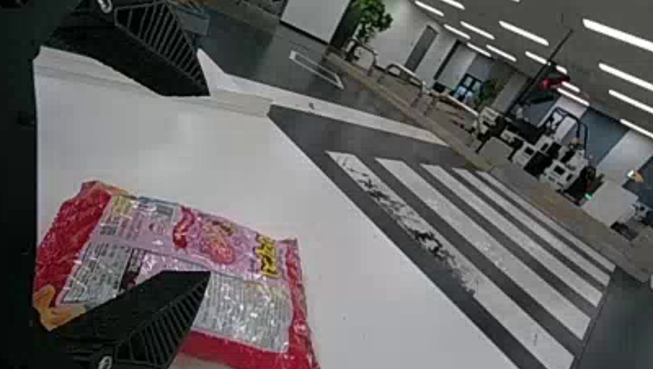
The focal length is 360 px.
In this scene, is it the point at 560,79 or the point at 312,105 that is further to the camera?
the point at 560,79

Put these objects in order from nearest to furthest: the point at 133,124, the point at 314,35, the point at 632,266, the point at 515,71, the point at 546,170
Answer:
the point at 133,124
the point at 632,266
the point at 546,170
the point at 314,35
the point at 515,71

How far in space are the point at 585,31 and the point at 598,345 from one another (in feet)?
17.615

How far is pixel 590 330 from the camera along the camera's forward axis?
103.86 inches

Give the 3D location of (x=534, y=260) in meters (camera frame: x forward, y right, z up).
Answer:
(3.371, 2.012, -0.734)

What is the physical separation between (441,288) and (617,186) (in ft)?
23.307

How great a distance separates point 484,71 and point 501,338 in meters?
12.465

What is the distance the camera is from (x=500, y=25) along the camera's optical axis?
27.212 ft

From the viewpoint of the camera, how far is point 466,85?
12.679 metres

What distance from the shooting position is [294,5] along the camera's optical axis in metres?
9.091

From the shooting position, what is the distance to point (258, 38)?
638.2 centimetres

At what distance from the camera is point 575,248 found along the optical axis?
14.900ft

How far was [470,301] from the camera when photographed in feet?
7.098

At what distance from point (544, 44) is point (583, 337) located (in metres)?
7.380

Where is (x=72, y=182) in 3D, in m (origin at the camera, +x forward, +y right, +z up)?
(0.403, -0.287, 0.003)

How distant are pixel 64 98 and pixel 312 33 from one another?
9988 millimetres

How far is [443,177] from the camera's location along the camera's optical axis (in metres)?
4.368

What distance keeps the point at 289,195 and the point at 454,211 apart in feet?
10.365

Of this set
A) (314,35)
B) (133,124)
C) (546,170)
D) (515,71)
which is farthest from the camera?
(515,71)

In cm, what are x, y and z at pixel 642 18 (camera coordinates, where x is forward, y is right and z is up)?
(418.2, 383.4, 201.5)

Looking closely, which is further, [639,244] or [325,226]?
[639,244]

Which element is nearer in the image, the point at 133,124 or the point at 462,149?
the point at 133,124

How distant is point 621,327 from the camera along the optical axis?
3.000 m
